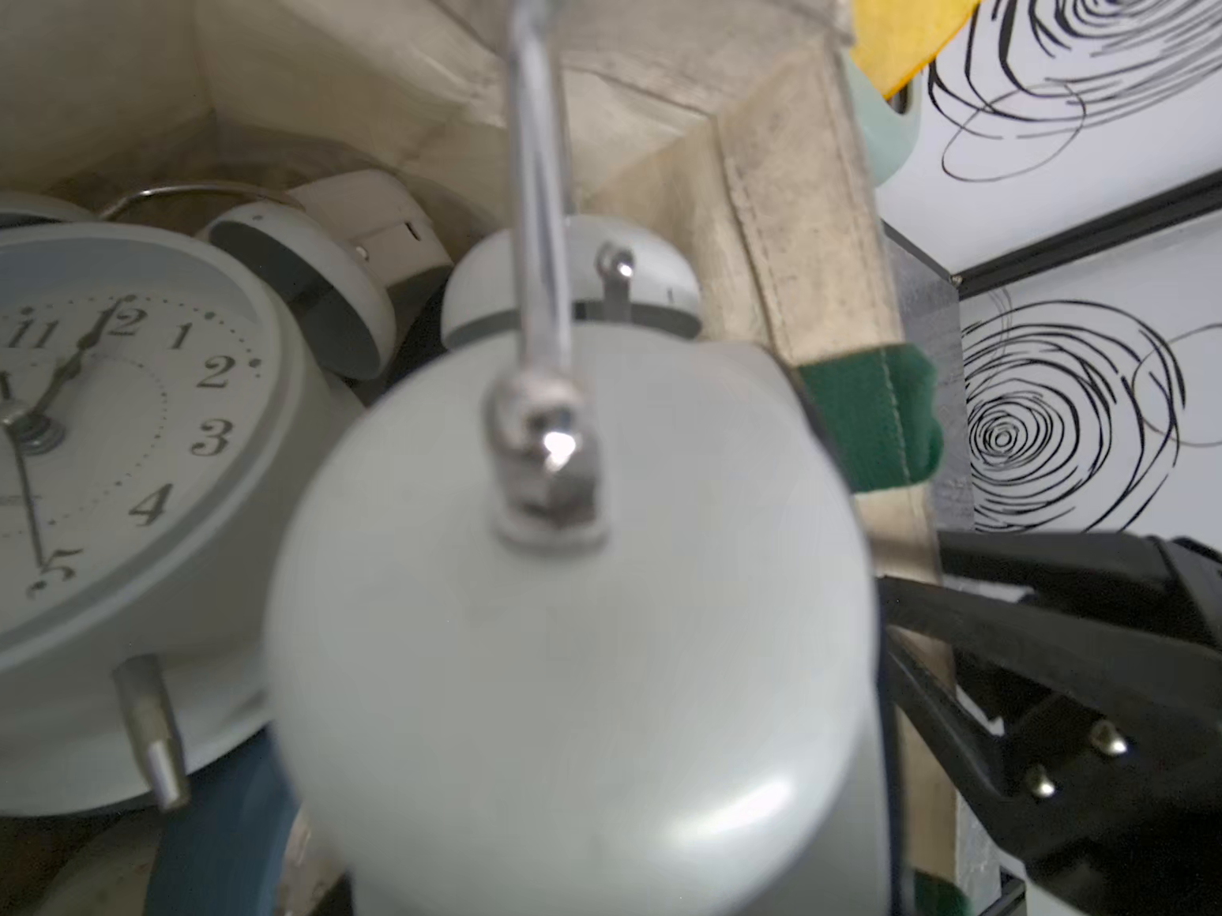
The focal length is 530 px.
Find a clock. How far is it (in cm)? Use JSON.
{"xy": [77, 504], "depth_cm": 10.3}
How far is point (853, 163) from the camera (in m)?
0.118
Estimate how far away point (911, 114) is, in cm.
28.5
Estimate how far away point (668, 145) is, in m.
0.135
